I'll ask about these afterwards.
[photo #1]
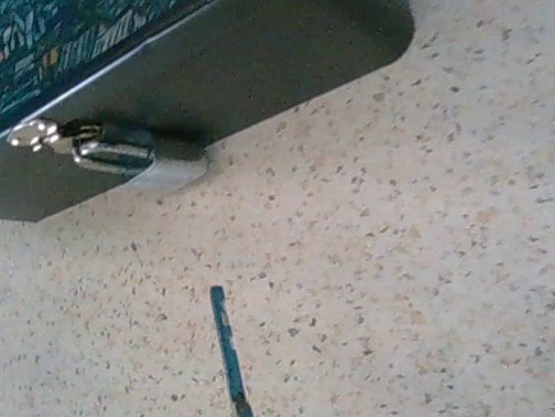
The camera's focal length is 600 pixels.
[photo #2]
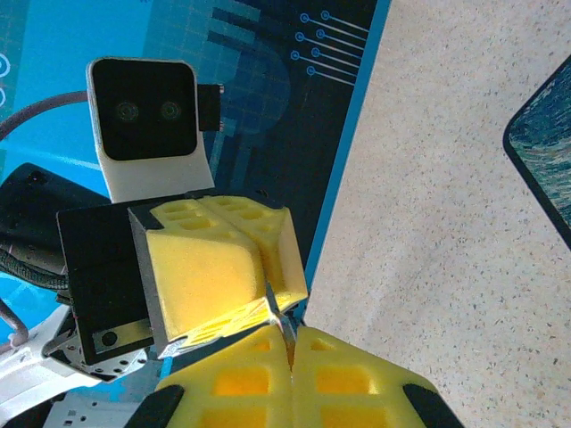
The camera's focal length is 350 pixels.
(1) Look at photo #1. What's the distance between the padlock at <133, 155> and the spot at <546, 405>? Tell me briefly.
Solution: Just about 6.6 inches.
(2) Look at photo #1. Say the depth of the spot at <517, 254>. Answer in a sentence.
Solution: It's 7.5 inches away.
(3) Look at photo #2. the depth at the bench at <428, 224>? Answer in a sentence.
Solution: It's roughly 14.6 inches from the lens.
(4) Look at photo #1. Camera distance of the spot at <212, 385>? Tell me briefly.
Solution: Close to 9.9 inches.
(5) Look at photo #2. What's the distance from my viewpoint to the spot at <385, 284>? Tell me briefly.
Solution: Close to 16.8 inches.
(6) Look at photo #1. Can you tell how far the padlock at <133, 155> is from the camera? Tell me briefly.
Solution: 9.0 inches, roughly.
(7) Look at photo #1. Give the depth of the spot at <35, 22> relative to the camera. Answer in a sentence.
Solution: I'd say 8.0 inches.
